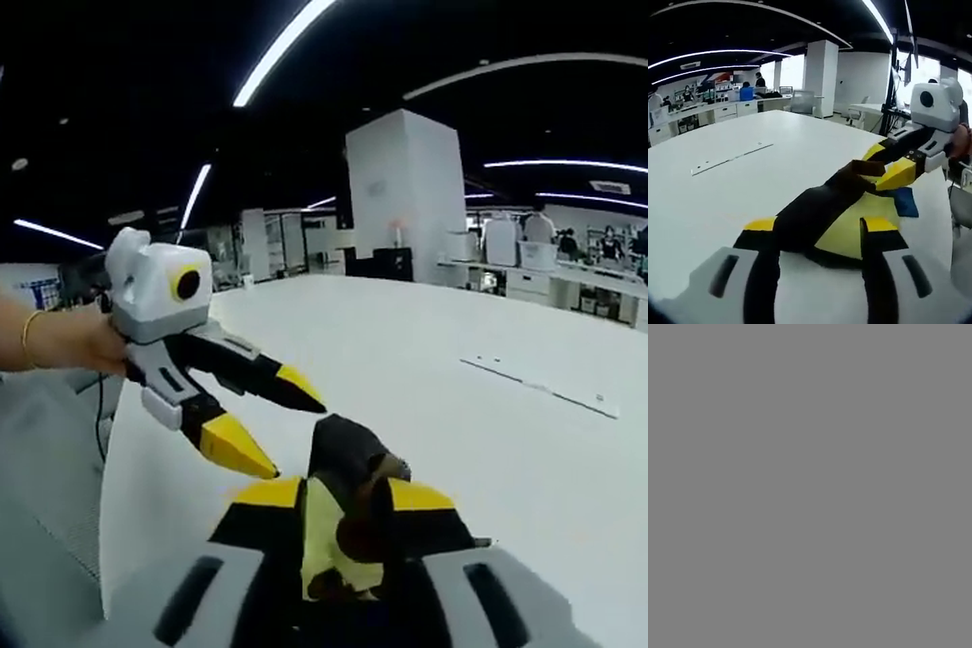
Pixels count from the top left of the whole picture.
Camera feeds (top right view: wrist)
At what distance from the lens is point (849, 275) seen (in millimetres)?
131

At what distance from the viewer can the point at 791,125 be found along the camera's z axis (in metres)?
0.70

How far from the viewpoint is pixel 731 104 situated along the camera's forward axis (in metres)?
1.82

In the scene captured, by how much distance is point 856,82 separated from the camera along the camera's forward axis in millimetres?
4297

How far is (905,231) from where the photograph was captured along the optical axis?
0.18 metres

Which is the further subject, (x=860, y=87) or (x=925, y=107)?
(x=860, y=87)

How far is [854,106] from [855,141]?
6.054 ft

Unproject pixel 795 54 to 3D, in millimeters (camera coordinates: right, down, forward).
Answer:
(-692, -4552, 4776)

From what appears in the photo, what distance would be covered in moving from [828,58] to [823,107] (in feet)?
5.44

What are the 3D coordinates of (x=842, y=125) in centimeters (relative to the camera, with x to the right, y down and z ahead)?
(17.9, -20.2, 75.2)

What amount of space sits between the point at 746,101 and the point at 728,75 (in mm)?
5125

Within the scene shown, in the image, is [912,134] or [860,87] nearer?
[912,134]

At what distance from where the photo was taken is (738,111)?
1942mm

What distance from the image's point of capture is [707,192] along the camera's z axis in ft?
0.80

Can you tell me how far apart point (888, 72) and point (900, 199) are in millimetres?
5029

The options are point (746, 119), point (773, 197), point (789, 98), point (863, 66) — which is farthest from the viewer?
point (863, 66)

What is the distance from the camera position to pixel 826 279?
0.13 meters
